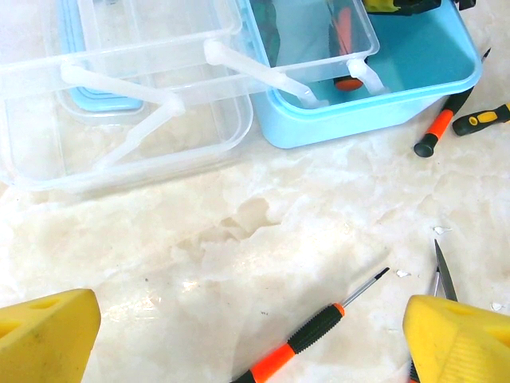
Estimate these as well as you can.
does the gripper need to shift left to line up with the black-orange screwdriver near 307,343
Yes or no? no
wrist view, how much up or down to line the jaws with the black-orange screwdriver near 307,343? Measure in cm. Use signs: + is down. +11.6
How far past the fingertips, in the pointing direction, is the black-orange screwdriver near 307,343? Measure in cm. 8.0
